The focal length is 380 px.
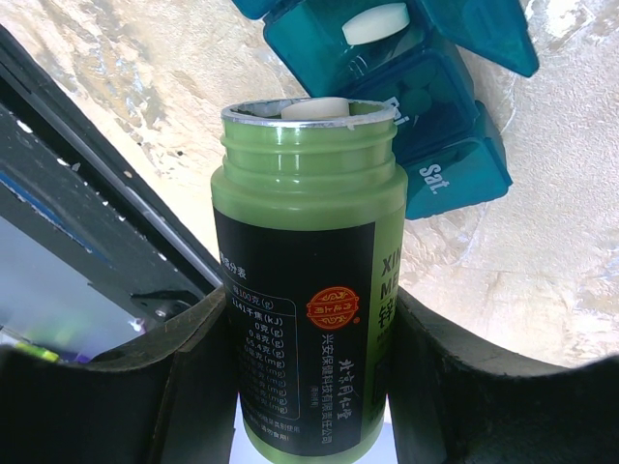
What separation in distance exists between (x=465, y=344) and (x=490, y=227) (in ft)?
0.339

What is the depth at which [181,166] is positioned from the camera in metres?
0.193

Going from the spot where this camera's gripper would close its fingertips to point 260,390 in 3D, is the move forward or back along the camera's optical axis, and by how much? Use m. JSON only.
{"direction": "back", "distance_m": 0.046}

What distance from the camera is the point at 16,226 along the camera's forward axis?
0.942ft

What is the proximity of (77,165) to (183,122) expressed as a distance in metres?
0.094

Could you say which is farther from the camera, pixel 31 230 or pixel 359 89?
pixel 31 230

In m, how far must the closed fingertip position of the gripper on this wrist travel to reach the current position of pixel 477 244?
0.086

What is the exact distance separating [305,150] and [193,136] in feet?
0.375

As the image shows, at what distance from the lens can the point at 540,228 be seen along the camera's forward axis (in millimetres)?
163

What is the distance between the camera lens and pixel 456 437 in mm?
67

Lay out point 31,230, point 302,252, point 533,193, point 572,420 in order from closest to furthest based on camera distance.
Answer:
1. point 572,420
2. point 302,252
3. point 533,193
4. point 31,230

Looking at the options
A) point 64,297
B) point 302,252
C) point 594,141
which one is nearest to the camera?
point 302,252

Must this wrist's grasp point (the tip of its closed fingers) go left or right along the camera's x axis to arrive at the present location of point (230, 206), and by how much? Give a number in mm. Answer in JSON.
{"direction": "left", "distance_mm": 18}

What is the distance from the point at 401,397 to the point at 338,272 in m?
0.047

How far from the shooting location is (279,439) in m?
0.106

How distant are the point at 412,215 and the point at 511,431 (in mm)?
96

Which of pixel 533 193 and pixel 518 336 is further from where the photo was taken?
pixel 518 336

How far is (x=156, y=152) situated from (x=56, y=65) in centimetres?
5.2

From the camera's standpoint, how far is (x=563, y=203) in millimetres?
149

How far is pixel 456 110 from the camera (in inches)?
4.18

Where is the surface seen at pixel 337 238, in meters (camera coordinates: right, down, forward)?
(0.004, 0.000, 0.083)

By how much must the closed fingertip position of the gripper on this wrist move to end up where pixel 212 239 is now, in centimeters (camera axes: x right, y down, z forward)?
(-6.6, -1.7, 9.4)

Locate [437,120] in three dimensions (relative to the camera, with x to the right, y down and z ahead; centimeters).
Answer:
(3.5, -3.4, 10.9)

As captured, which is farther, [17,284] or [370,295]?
[17,284]

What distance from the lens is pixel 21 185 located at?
0.786 feet

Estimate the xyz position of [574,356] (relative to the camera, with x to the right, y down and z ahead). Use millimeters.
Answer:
(166, 76, 242)

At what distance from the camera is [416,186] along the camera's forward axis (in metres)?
0.131
